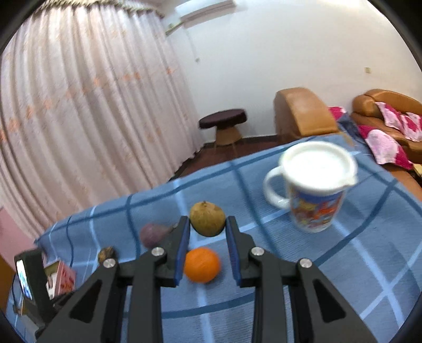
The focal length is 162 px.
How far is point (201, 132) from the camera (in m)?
2.46
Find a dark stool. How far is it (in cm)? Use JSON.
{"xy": [223, 121], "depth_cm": 175.8}
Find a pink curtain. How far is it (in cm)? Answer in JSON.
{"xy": [92, 105], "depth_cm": 95.6}
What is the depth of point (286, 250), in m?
0.18
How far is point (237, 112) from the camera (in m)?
1.79
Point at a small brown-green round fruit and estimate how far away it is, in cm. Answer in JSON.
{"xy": [207, 218], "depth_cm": 11.4}
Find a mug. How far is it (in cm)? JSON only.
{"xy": [315, 190], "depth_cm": 13.3}
